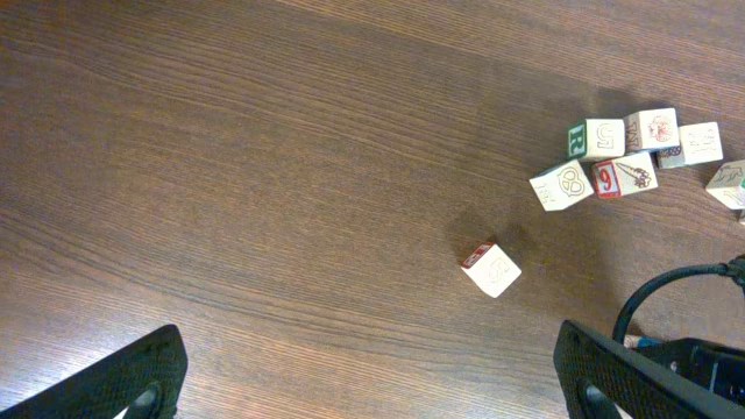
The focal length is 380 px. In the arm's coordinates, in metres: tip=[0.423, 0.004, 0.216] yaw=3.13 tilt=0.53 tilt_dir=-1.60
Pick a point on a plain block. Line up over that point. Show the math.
Plain block: at (490, 267)
Going straight down, the gripper lands at: (369, 271)
Offset right in the picture ≈ 0.094 m
Offset up in the picture ≈ 0.007 m
Picture right, in the arm's axes = (cos(yaw), sin(yaw)) = (cos(3.13), sin(3.13)) = (-1.000, 0.012)
Picture up, in the arm's axes = (-sin(yaw), cos(yaw)) = (-0.012, -1.000)
Move = offset right * picture right + offset up * picture up = 0.094 * (-1.000, 0.012) + 0.007 * (-0.012, -1.000) = (-0.094, -0.006) m
Target = tip + move = (0.423, 0.004) + (-0.094, -0.006) = (0.329, -0.002) m
Length of the move = sqrt((-0.094)^2 + (-0.006)^2) = 0.094 m
Already lined up (within 0.02 m)? 0.094 >= 0.02, so no
